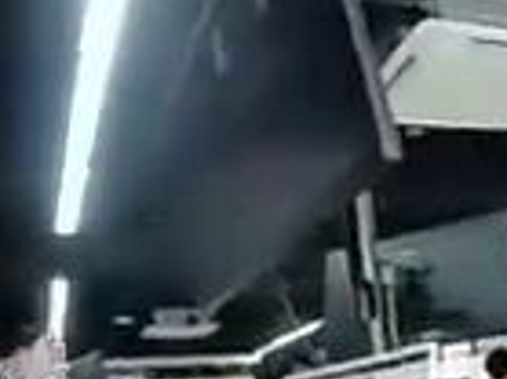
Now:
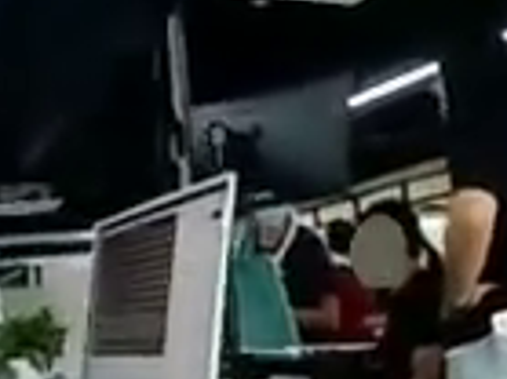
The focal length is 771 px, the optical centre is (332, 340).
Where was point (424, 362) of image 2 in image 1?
out of view
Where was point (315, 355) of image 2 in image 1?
out of view
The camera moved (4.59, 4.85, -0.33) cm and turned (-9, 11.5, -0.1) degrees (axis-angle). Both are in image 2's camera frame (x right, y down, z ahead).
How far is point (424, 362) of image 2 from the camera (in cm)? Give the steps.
Match in image 1: out of view, so can't triangulate
Depth by eye ~ 208.2 cm
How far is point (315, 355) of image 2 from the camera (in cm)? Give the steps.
Match in image 1: out of view, so can't triangulate
Depth by eye ~ 196.5 cm
